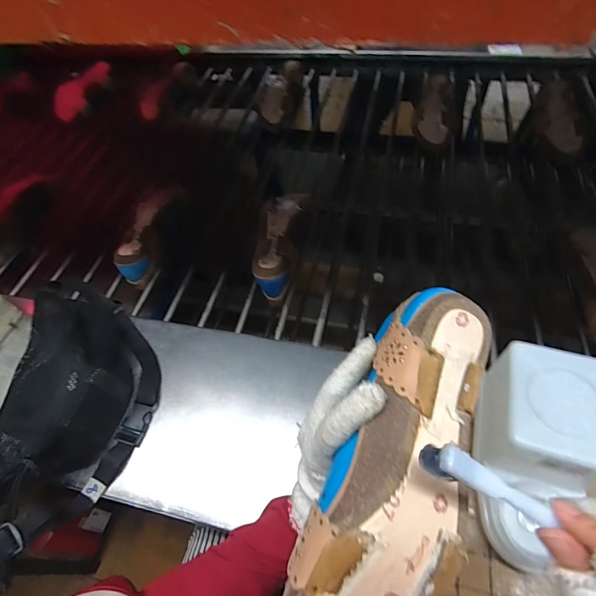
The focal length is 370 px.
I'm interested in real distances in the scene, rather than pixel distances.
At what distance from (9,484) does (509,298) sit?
98.9 cm

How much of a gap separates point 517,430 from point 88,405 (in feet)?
1.489

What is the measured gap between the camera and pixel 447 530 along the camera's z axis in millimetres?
218

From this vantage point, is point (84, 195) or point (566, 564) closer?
point (566, 564)

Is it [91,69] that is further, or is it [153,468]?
[91,69]

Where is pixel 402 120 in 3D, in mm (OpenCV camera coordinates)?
(262, -447, 931)

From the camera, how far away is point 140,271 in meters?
0.669

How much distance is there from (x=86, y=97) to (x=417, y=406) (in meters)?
1.283

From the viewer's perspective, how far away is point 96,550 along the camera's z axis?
103.7 cm

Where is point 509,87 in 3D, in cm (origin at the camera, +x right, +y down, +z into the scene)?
(57.7, -57.6, 100.8)

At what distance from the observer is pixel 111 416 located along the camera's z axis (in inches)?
18.97

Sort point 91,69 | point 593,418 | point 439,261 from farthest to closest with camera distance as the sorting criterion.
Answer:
1. point 91,69
2. point 439,261
3. point 593,418

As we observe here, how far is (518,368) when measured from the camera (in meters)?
0.360

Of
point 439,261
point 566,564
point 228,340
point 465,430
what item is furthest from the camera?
point 439,261

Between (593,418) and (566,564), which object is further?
(593,418)

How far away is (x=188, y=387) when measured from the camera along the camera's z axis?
497 mm

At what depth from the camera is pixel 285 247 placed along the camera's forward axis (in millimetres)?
622

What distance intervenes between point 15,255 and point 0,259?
0.027 metres

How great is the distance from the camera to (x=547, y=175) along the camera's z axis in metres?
0.795

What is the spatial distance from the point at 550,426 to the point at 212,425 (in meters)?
0.361

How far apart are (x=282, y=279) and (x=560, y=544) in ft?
1.559

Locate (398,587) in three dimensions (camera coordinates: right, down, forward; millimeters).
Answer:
(57, 166, 211)

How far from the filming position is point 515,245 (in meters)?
0.893
